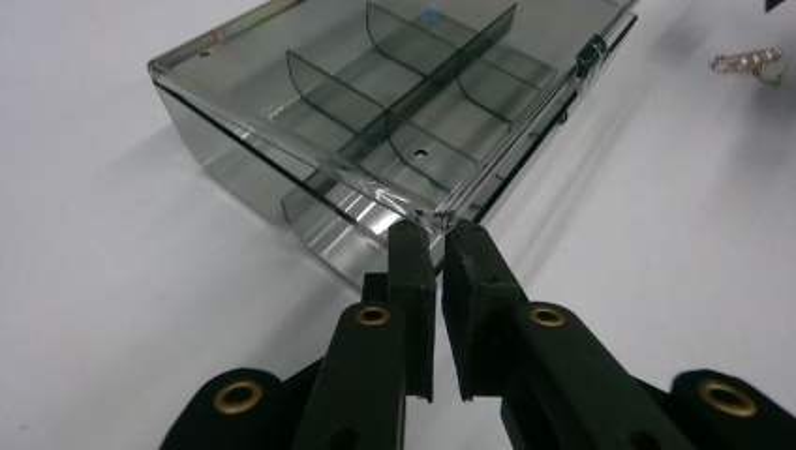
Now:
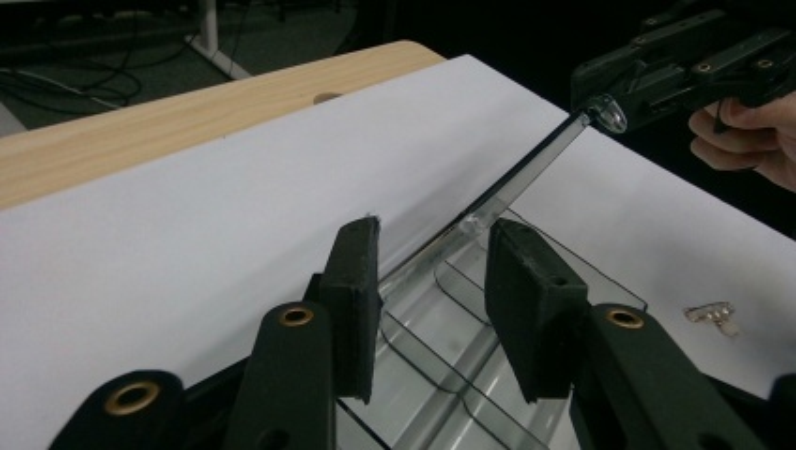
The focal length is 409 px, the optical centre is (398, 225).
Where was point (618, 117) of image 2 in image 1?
moved
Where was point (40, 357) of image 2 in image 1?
out of view
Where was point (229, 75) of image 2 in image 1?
out of view
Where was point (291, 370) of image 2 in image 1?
on the gripper
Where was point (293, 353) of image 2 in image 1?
on the gripper
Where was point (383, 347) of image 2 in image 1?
[306, 107]
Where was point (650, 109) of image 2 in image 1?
moved
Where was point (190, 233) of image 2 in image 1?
[88, 23]
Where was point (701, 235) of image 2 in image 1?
out of view
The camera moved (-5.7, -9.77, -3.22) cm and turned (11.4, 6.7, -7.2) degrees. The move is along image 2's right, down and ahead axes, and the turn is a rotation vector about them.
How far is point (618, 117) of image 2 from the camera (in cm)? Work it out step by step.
In image 1: it moved, so can't triangulate
Estimated depth ≈ 20.1 cm
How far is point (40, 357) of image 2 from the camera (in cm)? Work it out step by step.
In image 1: out of view, so can't triangulate
Estimated depth ≈ 19.2 cm
